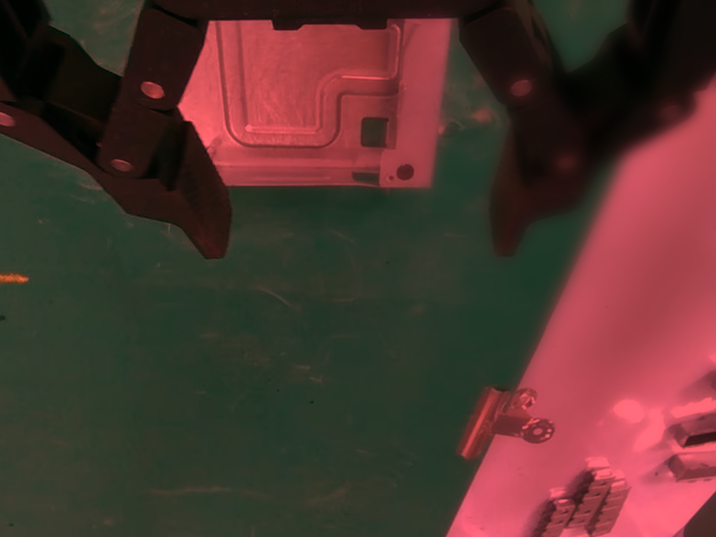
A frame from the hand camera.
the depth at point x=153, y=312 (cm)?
About 30.0 centimetres from the camera.
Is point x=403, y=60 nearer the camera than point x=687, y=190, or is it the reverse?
Closer: point x=403, y=60
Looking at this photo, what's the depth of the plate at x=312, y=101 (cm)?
24.2 centimetres from the camera.
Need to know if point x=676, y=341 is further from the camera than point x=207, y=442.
Yes
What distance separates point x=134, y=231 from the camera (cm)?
It's roughly 27.2 centimetres from the lens.
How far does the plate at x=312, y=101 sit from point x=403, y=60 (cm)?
Around 4.6 centimetres, point to point.
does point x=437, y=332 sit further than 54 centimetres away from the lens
No
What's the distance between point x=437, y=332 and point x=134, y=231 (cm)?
Close to 18.4 centimetres.
